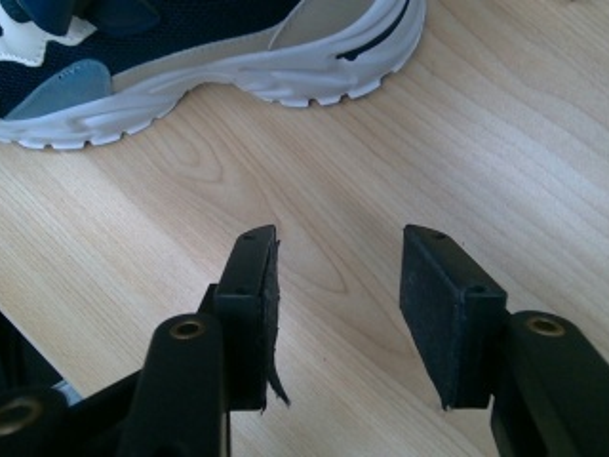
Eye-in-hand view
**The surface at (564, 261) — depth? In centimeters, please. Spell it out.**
Eighteen centimetres.

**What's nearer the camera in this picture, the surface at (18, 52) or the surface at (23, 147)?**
The surface at (18, 52).

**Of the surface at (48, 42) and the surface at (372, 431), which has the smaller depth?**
The surface at (48, 42).

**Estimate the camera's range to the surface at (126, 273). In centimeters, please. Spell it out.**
Nineteen centimetres.

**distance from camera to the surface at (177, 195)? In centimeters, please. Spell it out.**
Nineteen centimetres.

